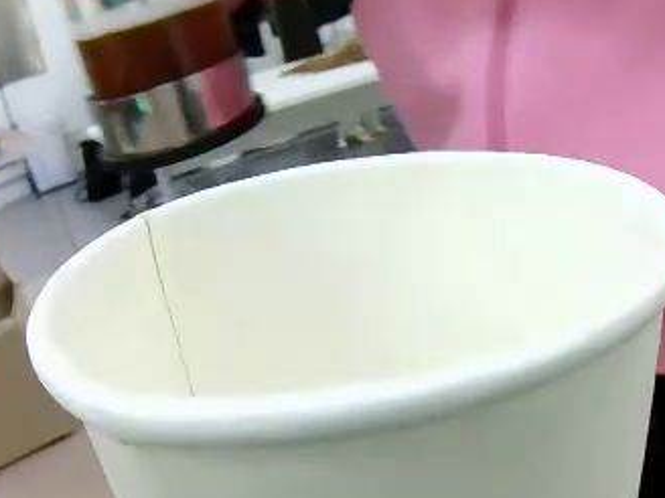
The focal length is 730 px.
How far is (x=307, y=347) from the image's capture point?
0.446 feet

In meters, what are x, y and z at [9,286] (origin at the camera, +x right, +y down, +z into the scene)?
(-0.246, 0.024, 0.525)

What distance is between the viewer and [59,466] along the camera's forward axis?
434mm

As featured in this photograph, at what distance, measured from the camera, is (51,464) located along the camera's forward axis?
44.0 centimetres

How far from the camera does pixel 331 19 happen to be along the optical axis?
4325mm

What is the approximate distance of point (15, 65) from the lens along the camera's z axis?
5552mm

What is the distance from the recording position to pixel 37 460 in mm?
448

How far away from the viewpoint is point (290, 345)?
13.5 cm

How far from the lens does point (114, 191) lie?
15.674 ft

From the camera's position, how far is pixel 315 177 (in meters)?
0.13
